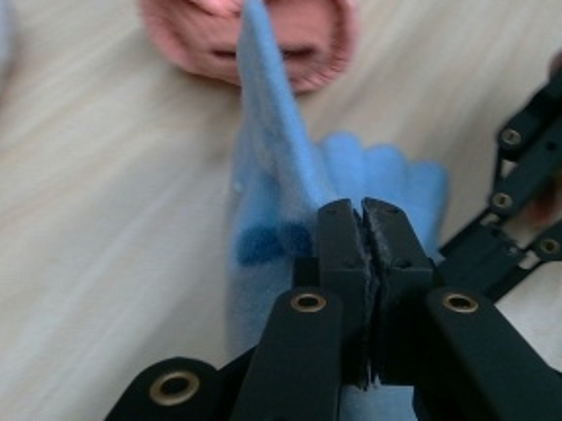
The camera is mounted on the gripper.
depth separation pixel (336, 285) to pixel (285, 158) - 51 millimeters
distance to pixel (494, 22) minus distance to pixel (227, 318) - 107 millimeters
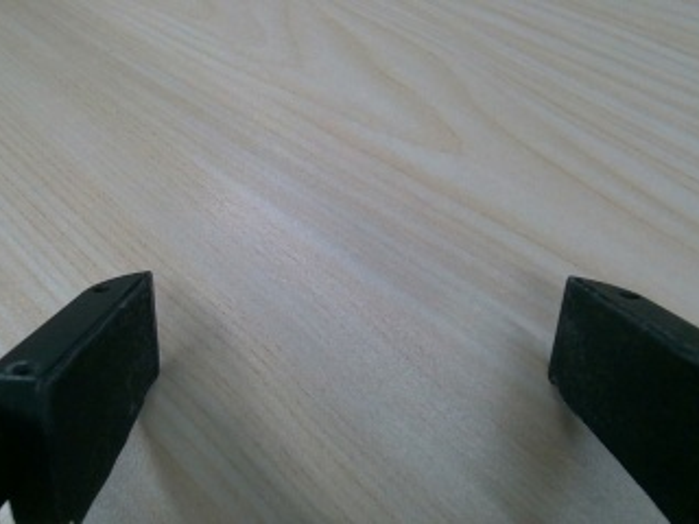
distance to pixel (27, 127) minus distance to pixel (62, 391) - 73 millimeters
